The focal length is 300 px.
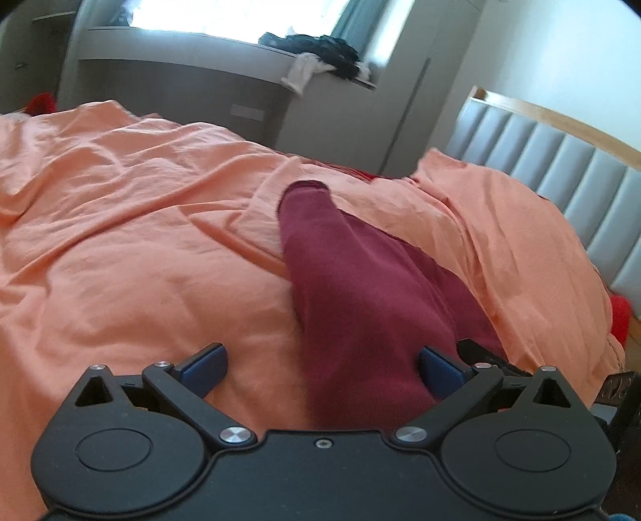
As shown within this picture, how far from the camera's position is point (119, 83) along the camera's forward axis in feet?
4.19

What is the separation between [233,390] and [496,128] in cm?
138.2

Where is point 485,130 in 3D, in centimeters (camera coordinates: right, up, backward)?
(71.7, 64.1, -108.1)

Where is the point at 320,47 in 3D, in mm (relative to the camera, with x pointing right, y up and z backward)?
(-22, 1198, -1243)

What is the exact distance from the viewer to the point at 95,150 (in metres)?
0.29

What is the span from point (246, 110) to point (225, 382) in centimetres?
204.5

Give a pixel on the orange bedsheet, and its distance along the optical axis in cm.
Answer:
(140, 240), 19.7 cm

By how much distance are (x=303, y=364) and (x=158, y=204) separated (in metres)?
0.22

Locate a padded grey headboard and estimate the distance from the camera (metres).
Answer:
(561, 172), 0.766 metres

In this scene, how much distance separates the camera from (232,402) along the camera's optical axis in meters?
0.11

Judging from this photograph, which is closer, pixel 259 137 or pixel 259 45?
pixel 259 45

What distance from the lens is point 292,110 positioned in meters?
1.41

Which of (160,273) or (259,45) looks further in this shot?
(259,45)

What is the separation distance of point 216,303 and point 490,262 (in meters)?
0.41

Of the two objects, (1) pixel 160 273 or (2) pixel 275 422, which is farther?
(1) pixel 160 273

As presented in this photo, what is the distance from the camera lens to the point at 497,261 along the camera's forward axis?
41.8cm

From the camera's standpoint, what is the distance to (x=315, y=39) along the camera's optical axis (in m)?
1.25

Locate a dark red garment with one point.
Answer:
(353, 280)

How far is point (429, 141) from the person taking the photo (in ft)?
5.70

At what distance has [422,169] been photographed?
2.374 ft
